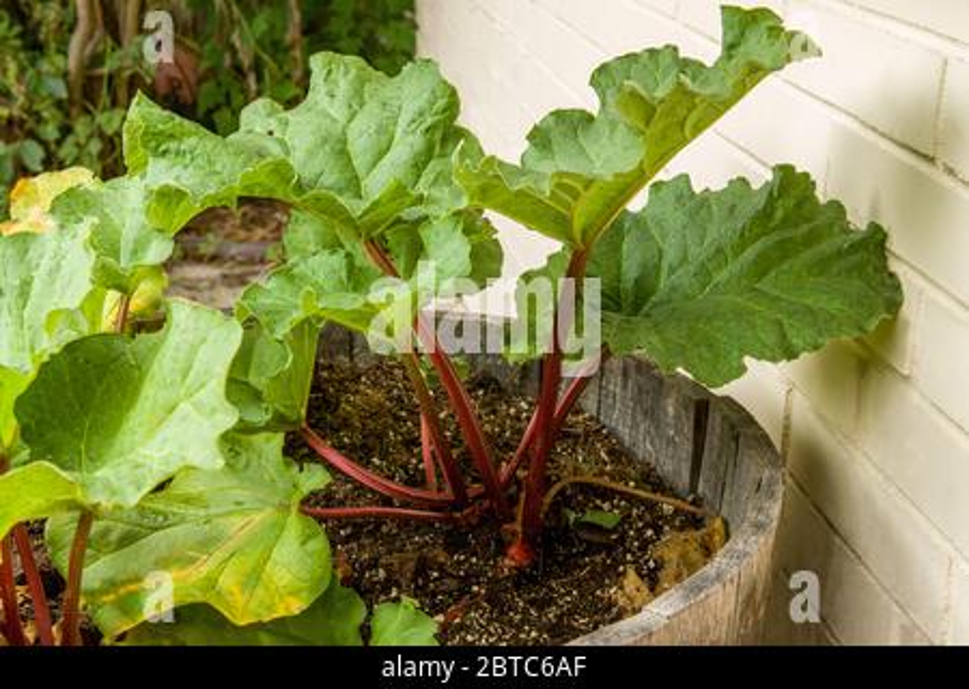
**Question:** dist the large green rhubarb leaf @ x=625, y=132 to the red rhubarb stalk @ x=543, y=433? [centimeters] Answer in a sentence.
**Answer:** In the real scene, the large green rhubarb leaf @ x=625, y=132 and the red rhubarb stalk @ x=543, y=433 are separated by 38.3 cm, point to point.

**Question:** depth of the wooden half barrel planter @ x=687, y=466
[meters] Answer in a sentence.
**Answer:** Relative to the camera, the wooden half barrel planter @ x=687, y=466 sits at a depth of 2.687 m.

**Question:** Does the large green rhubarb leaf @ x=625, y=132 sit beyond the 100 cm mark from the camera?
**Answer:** Yes

